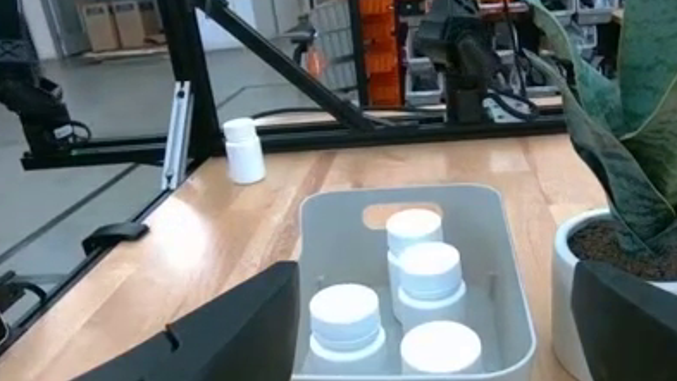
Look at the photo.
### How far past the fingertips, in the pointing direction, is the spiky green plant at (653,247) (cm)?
17.4

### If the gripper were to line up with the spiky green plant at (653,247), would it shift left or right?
right

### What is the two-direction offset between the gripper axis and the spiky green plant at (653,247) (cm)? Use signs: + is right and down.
(13.7, 8.0)

